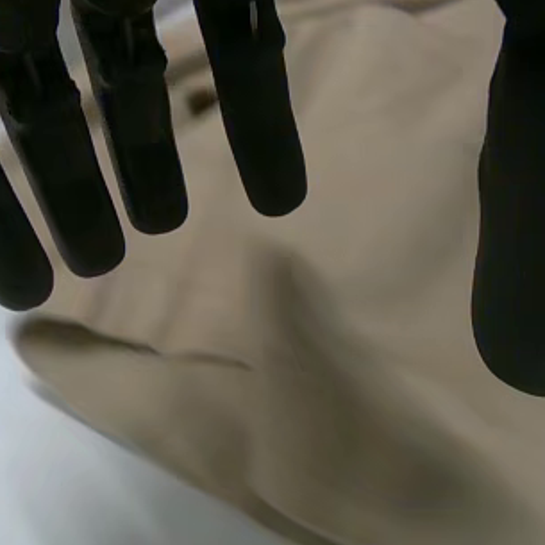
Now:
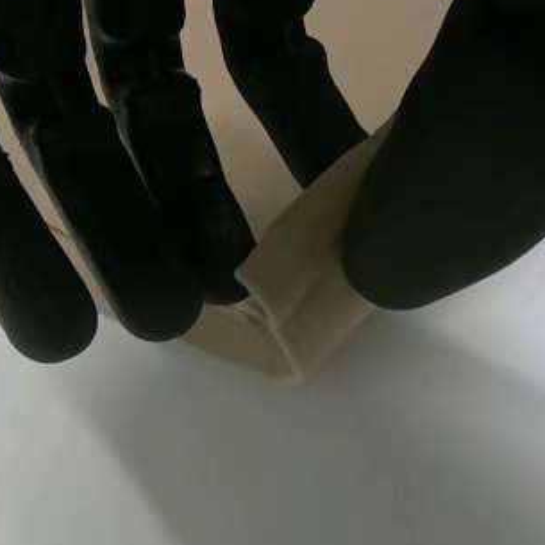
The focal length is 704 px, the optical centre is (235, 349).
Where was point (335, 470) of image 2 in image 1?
out of view
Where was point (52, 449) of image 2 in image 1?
out of view
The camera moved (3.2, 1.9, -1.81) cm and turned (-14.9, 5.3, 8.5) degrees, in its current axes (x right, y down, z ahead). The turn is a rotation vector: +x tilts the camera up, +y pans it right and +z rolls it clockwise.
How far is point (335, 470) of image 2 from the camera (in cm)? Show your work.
Match in image 1: out of view, so can't triangulate
Estimated depth ≈ 16.9 cm
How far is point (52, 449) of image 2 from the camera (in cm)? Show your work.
Match in image 1: out of view, so can't triangulate
Estimated depth ≈ 20.5 cm
